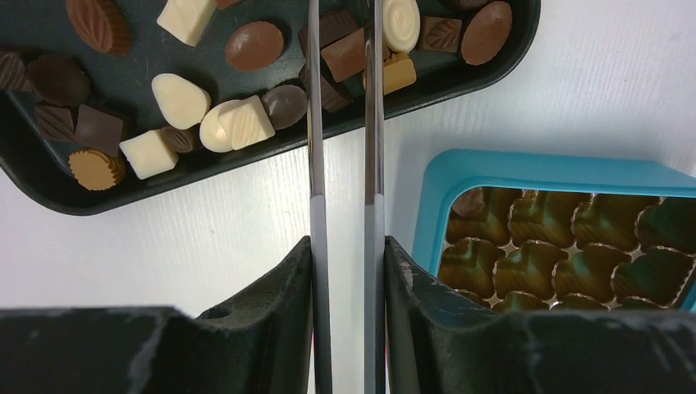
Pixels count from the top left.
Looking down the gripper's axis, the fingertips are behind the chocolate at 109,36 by 0.122 m.
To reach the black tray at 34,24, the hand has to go left.
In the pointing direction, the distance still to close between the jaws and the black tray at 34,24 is 0.138 m.
